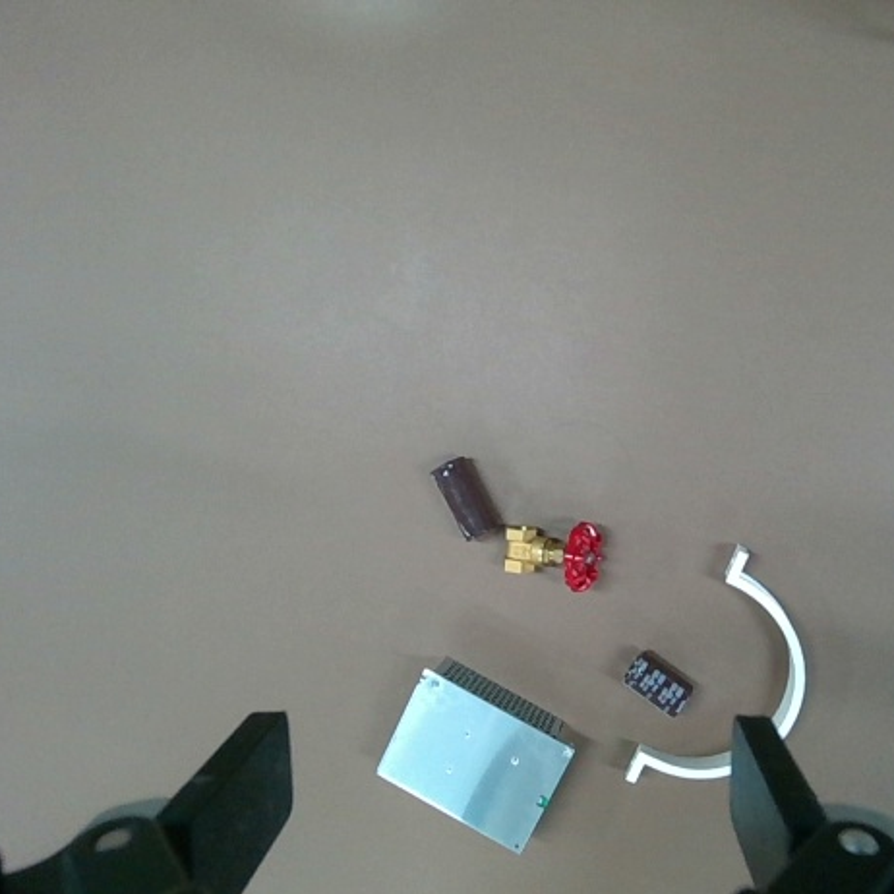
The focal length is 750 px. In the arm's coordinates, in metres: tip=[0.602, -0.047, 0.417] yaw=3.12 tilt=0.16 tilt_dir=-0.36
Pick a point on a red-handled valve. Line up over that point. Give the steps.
Red-handled valve: pixel (583, 546)
Where the gripper would land: (625, 531)
Gap right in the image: about -0.028 m
Gap up in the image: about -0.006 m
Image right, in the arm's axes = (cos(yaw), sin(yaw)) = (cos(3.12), sin(3.12)) = (-1.000, 0.022)
Image up, in the arm's axes = (-sin(yaw), cos(yaw)) = (-0.022, -1.000)
Move = gap right * image right + gap up * image up = -0.028 * (-1.000, 0.022) + (-0.006) * (-0.022, -1.000) = (0.028, 0.005) m
Target = tip + move = (0.602, -0.047) + (0.028, 0.005) = (0.630, -0.042) m
Length of the move = sqrt(0.028^2 + 0.005^2) = 0.028 m
Lined up to begin with (within 0.02 m)? 0.028 >= 0.02, so no
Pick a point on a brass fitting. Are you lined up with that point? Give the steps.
Brass fitting: pixel (533, 550)
Where the gripper would land: (625, 531)
Gap right in the image: about -0.068 m
Gap up in the image: about -0.010 m
Image right, in the arm's axes = (cos(yaw), sin(yaw)) = (cos(3.12), sin(3.12)) = (-1.000, 0.022)
Image up, in the arm's axes = (-sin(yaw), cos(yaw)) = (-0.022, -1.000)
Move = gap right * image right + gap up * image up = -0.068 * (-1.000, 0.022) + (-0.010) * (-0.022, -1.000) = (0.068, 0.009) m
Target = tip + move = (0.602, -0.047) + (0.068, 0.009) = (0.670, -0.038) m
Length of the move = sqrt(0.068^2 + 0.009^2) = 0.069 m
Lined up (within 0.02 m)? 0.069 >= 0.02, so no
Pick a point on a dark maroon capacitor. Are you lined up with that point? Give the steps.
Dark maroon capacitor: pixel (459, 482)
Where the gripper would land: (625, 531)
Gap right in the image: about -0.125 m
Gap up in the image: about 0.040 m
Image right, in the arm's axes = (cos(yaw), sin(yaw)) = (cos(3.12), sin(3.12)) = (-1.000, 0.022)
Image up, in the arm's axes = (-sin(yaw), cos(yaw)) = (-0.022, -1.000)
Move = gap right * image right + gap up * image up = -0.125 * (-1.000, 0.022) + 0.040 * (-0.022, -1.000) = (0.124, -0.043) m
Target = tip + move = (0.602, -0.047) + (0.124, -0.043) = (0.726, -0.090) m
Length of the move = sqrt(0.124^2 + (-0.043)^2) = 0.131 m
Lined up (within 0.02 m)? 0.131 >= 0.02, so no
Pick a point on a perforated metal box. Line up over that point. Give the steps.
Perforated metal box: pixel (480, 753)
Where the gripper would land: (625, 531)
Gap right in the image: about -0.110 m
Gap up in the image: about -0.166 m
Image right, in the arm's axes = (cos(yaw), sin(yaw)) = (cos(3.12), sin(3.12)) = (-1.000, 0.022)
Image up, in the arm's axes = (-sin(yaw), cos(yaw)) = (-0.022, -1.000)
Move = gap right * image right + gap up * image up = -0.110 * (-1.000, 0.022) + (-0.166) * (-0.022, -1.000) = (0.114, 0.164) m
Target = tip + move = (0.602, -0.047) + (0.114, 0.164) = (0.716, 0.117) m
Length of the move = sqrt(0.114^2 + 0.164^2) = 0.200 m
Lined up to begin with (within 0.02 m)? 0.200 >= 0.02, so no
